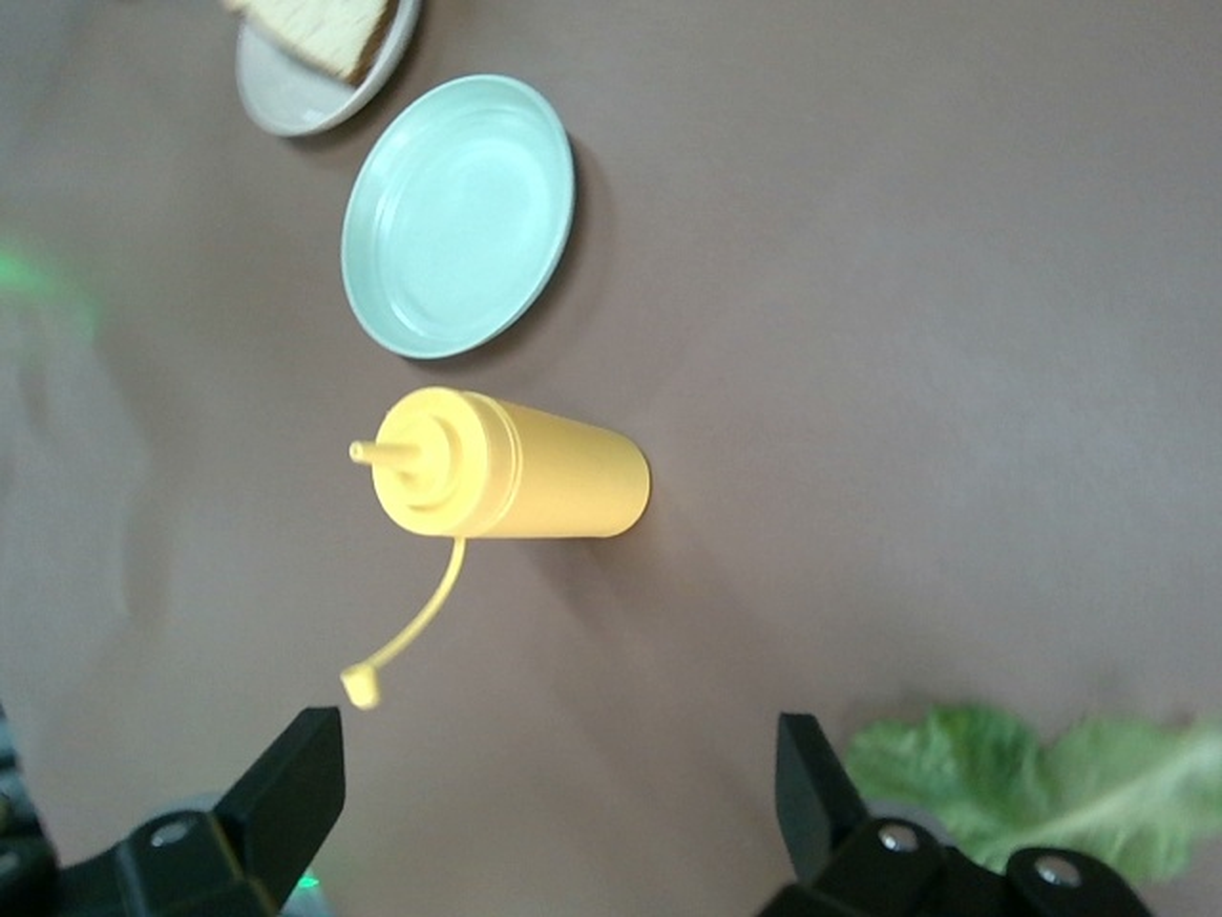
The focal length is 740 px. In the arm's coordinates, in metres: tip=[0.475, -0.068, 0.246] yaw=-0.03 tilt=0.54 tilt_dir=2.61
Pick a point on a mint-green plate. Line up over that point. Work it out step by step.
Mint-green plate: pixel (461, 209)
Going straight down, the gripper lands at: (816, 630)
Error right in the image ≈ -0.235 m
Error up in the image ≈ 0.286 m
Image right, in the arm's axes = (cos(yaw), sin(yaw)) = (cos(-0.03), sin(-0.03)) = (1.000, -0.030)
Image up, in the arm's axes = (-sin(yaw), cos(yaw)) = (0.030, 1.000)
Move = error right × image right + error up × image up = -0.235 × (1.000, -0.030) + 0.286 × (0.030, 1.000) = (-0.226, 0.293) m
New position = tip + move = (0.475, -0.068) + (-0.226, 0.293) = (0.249, 0.225) m
Length of the move = √((-0.226)² + 0.293²) = 0.370 m
Lined up before the move (within 0.02 m)? 0.370 ≥ 0.02, so no
